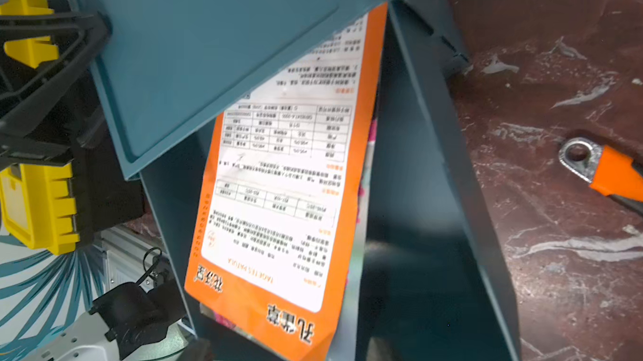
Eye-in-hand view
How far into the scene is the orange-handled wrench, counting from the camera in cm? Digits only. 23.0
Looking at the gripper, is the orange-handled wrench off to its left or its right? right
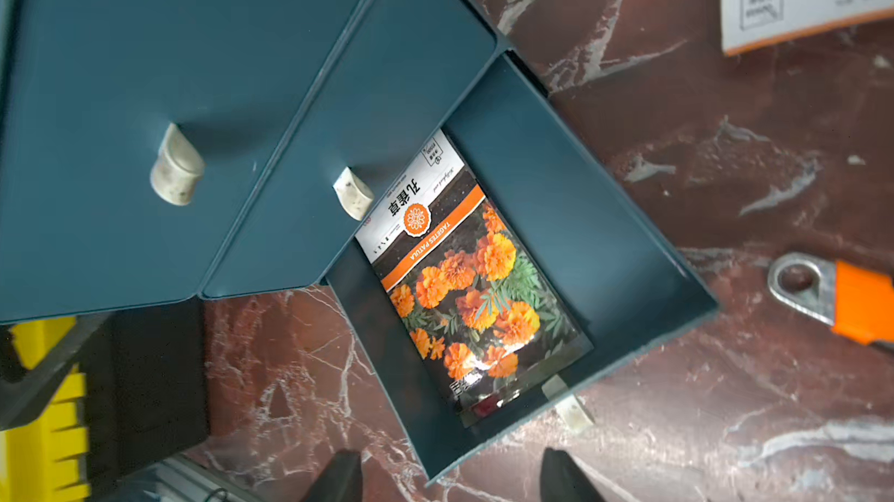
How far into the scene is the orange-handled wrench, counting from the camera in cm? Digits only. 15.6
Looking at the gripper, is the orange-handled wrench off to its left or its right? right
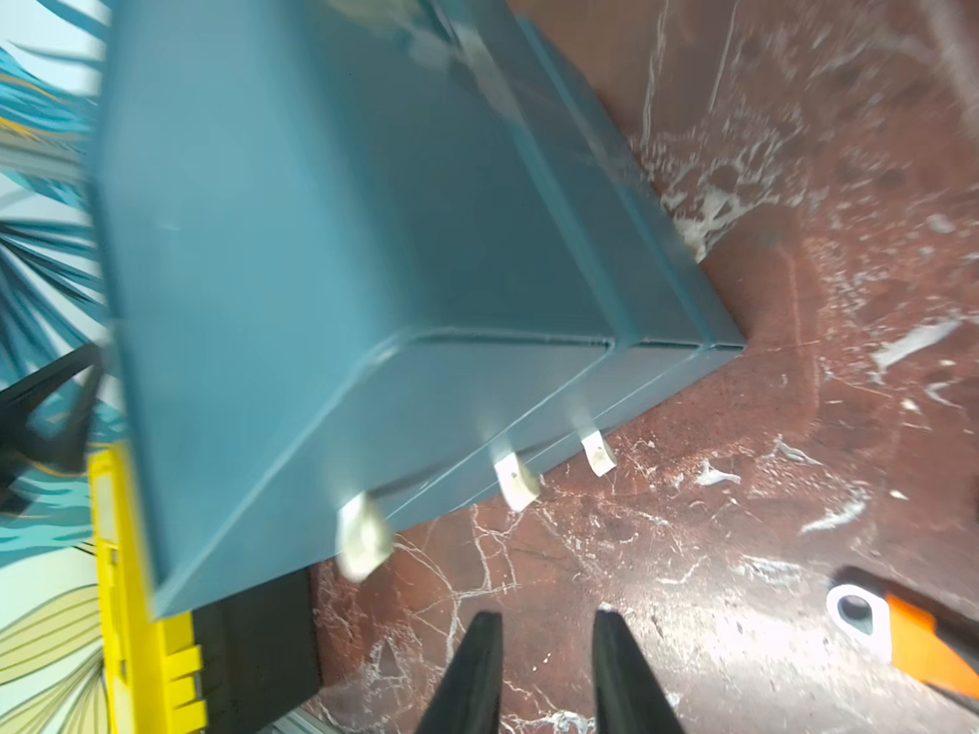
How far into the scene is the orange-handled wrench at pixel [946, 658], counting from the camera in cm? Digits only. 18.9
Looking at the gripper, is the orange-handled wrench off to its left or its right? right
